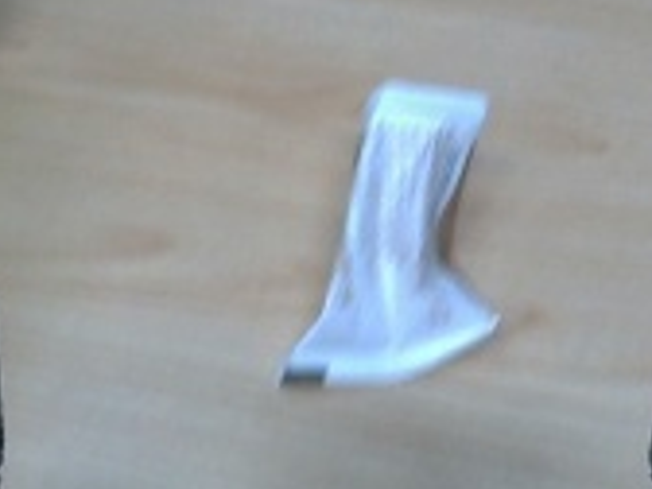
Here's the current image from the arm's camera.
The depth of point [556, 1] is 10 inches.
The Euclidean distance from point [521, 83] to point [211, 366] measures 5 inches.
The z-distance from the camera to point [87, 211] is 8 inches.
Relative to the camera, point [133, 308] sits at a depth of 7 inches.
Looking at point [518, 219] and point [211, 366], the one further back is point [518, 219].
Seen from the camera, point [172, 102] lies at a depth of 9 inches.
Point [521, 83] appears at a camera distance of 9 inches.
